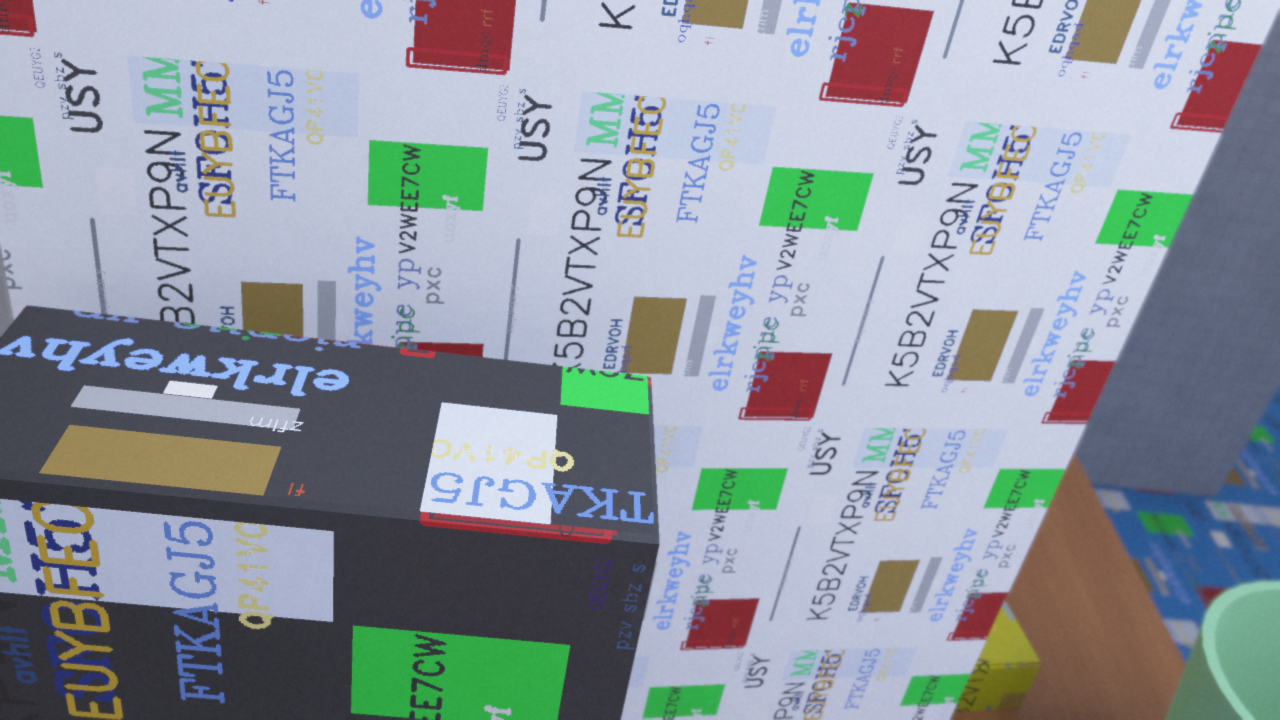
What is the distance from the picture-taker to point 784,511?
231mm

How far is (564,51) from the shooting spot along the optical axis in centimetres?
16.8

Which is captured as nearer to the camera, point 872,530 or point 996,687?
point 872,530

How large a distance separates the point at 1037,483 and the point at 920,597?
36mm

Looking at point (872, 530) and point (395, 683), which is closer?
point (395, 683)

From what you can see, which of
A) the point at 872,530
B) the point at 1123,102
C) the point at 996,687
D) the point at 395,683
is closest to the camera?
the point at 395,683

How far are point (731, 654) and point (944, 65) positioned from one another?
0.442 ft

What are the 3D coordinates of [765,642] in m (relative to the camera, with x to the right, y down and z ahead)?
(0.027, 0.062, 0.253)

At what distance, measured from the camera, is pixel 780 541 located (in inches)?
9.28

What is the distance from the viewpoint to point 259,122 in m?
0.166

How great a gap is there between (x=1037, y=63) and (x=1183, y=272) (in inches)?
54.26

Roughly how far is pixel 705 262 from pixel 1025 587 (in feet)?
0.968

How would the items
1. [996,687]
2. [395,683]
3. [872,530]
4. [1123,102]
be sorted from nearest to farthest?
[395,683] → [1123,102] → [872,530] → [996,687]

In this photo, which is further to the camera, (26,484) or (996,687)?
(996,687)

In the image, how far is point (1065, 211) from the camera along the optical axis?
0.658ft

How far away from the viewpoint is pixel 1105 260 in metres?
0.208

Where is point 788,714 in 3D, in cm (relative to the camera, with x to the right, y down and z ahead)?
(3.4, 8.2, 27.0)

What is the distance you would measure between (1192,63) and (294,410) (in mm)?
150

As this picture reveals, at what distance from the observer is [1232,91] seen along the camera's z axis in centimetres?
19.3

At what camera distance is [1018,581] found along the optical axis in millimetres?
438

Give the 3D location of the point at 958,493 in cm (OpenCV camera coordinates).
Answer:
(6.5, 2.7, 23.7)

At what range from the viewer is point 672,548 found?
0.759ft

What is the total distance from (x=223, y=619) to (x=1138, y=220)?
0.162m
